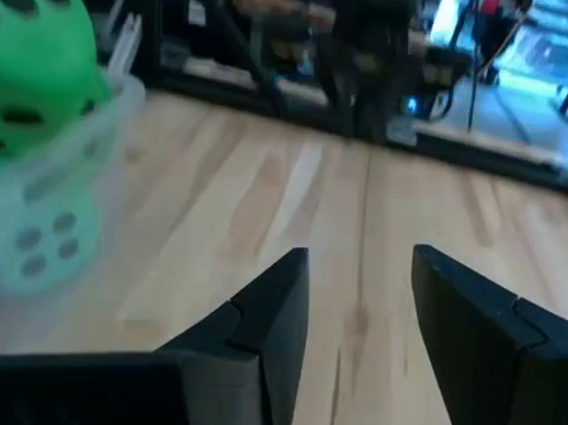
The gap from the gripper tips to the green die at 14,76 is around 16.1 cm.
